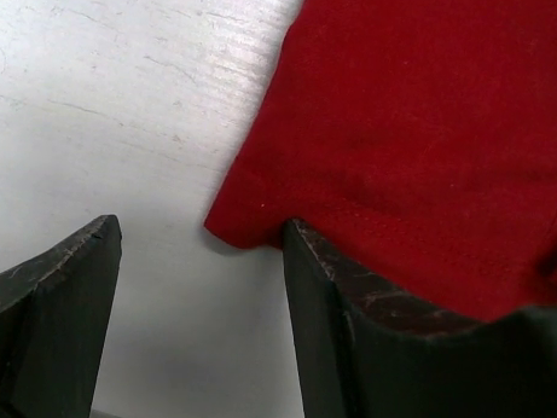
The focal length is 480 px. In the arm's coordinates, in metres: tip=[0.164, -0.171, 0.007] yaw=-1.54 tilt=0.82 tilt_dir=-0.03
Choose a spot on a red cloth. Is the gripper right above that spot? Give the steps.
Red cloth: at (434, 127)
Where the gripper would land: (199, 226)
Error right in the picture ≈ 0.072 m
Error up in the picture ≈ 0.031 m
Picture right, in the arm's axes = (cos(yaw), sin(yaw)) = (cos(-1.54), sin(-1.54)) = (0.031, -1.000)
Picture up, in the arm's axes = (-sin(yaw), cos(yaw)) = (1.000, 0.031)
Move = error right × picture right + error up × picture up = 0.072 × (0.031, -1.000) + 0.031 × (1.000, 0.031) = (0.033, -0.071) m
Target = tip + move = (0.164, -0.171) + (0.033, -0.071) = (0.197, -0.242) m
Length of the move = √(0.033² + (-0.071)²) = 0.078 m
Lined up (within 0.02 m)? 0.078 ≥ 0.02, so no
